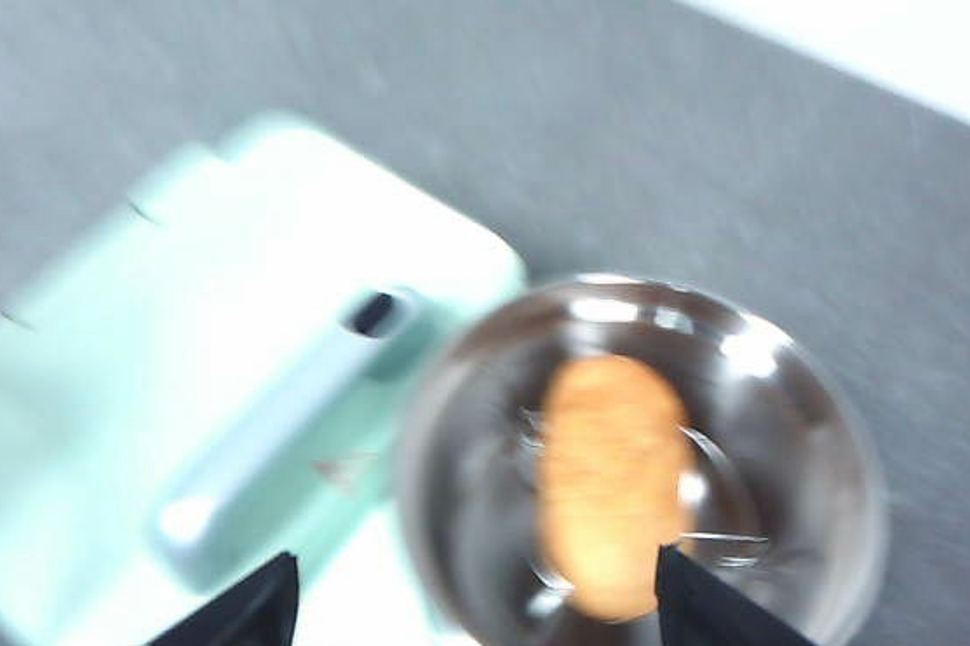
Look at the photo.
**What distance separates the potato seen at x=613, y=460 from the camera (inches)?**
10.2 inches.

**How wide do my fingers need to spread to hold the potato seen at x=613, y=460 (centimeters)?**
4.6 centimeters.

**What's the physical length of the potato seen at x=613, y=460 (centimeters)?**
9.1 centimeters.

